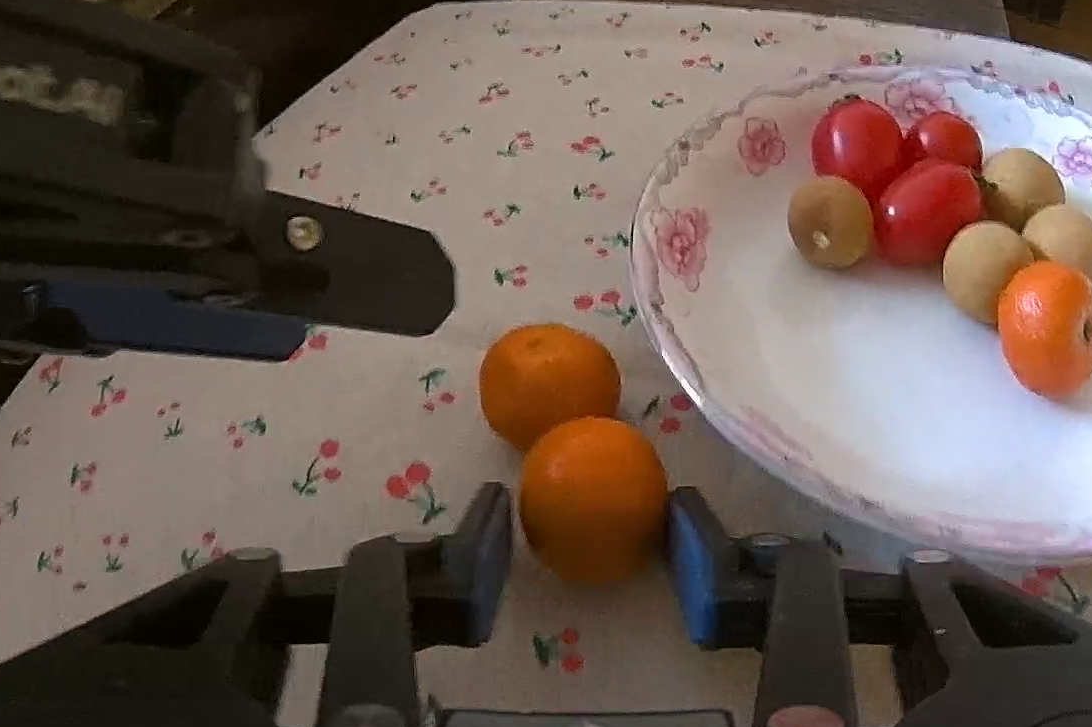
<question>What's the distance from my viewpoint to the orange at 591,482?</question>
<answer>Around 13.0 centimetres.</answer>
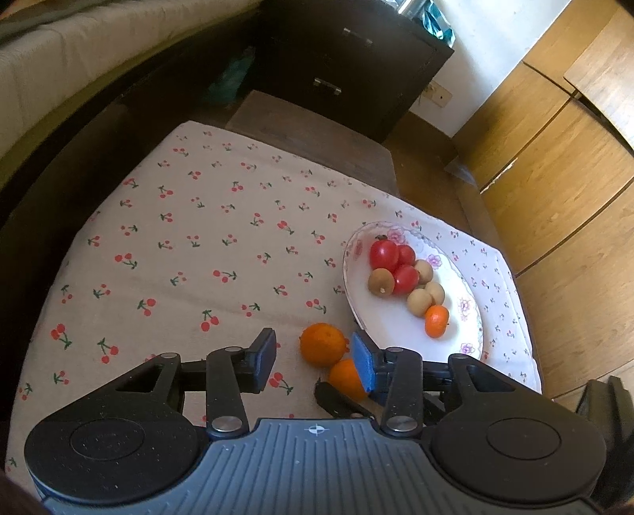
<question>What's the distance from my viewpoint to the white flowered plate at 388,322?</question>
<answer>Around 27.0 centimetres.</answer>
